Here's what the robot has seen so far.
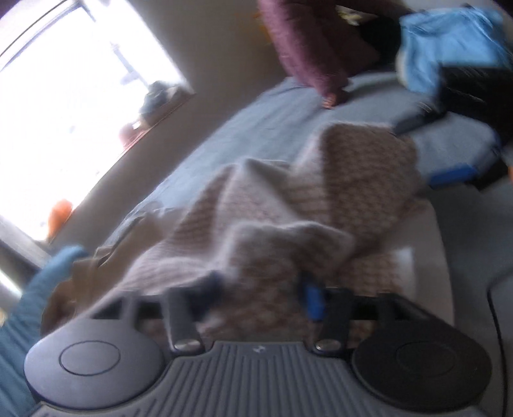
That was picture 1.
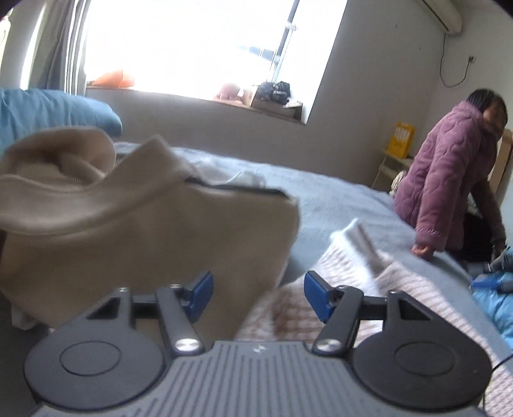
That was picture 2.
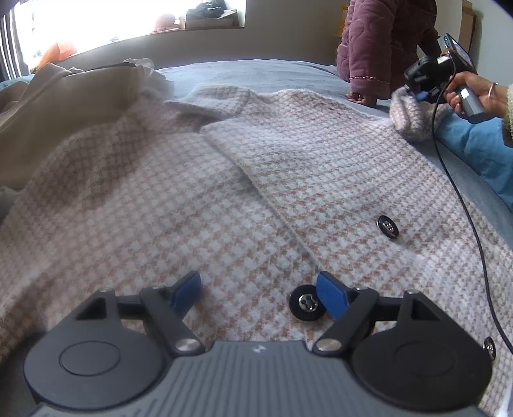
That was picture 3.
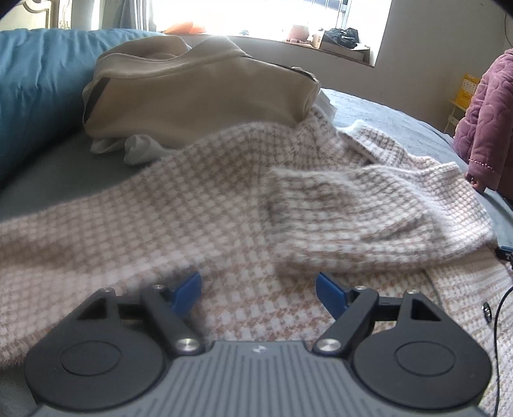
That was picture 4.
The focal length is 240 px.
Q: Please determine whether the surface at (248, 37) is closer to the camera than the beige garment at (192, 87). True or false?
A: False.
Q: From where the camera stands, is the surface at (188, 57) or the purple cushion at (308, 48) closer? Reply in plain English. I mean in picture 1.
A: The purple cushion at (308, 48) is nearer the lens.
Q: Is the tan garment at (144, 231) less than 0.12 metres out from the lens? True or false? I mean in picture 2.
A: False.
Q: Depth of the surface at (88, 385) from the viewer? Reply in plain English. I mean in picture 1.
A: Estimated at 0.037 metres.
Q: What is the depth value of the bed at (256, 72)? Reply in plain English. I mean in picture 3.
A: About 0.582 metres from the camera.
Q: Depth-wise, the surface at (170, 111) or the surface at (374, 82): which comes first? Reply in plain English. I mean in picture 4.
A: Looks like the surface at (170, 111).
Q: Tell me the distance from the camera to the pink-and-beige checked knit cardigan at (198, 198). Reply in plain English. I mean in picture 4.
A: 0.222 metres.
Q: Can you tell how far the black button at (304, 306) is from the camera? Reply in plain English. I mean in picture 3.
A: The camera is 0.154 metres from the black button at (304, 306).
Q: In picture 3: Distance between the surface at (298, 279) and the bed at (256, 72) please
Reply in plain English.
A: Around 0.612 metres, point to point.
